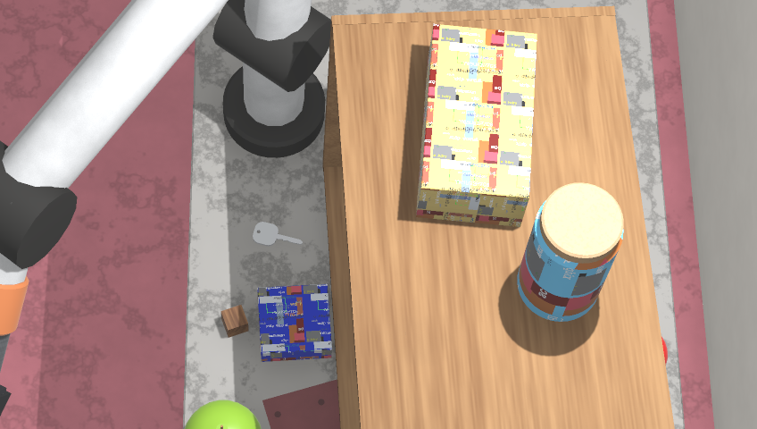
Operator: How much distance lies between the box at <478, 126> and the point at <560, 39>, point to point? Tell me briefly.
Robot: They're about 0.6 feet apart.
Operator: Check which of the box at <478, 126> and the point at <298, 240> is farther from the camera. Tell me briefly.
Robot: My answer is the point at <298, 240>.
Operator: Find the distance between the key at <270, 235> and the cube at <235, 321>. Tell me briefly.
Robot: Somewhere around 0.4 feet.
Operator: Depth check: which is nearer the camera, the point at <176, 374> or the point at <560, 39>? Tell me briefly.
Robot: The point at <560, 39> is in front.
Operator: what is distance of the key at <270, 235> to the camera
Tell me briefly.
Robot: 6.5 feet.
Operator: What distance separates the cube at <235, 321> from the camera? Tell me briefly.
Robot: Roughly 6.3 feet.
